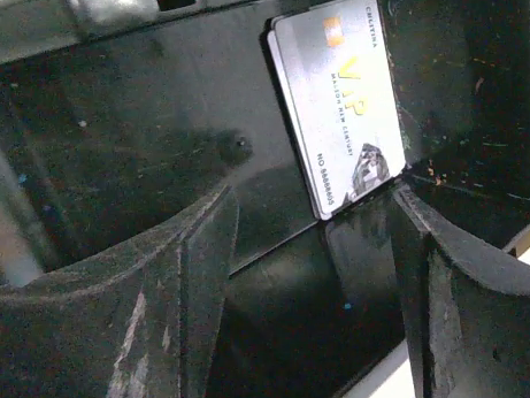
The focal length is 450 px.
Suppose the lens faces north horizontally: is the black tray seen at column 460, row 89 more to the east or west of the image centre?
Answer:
east
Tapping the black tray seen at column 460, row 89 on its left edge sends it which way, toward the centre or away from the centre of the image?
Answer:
away from the centre
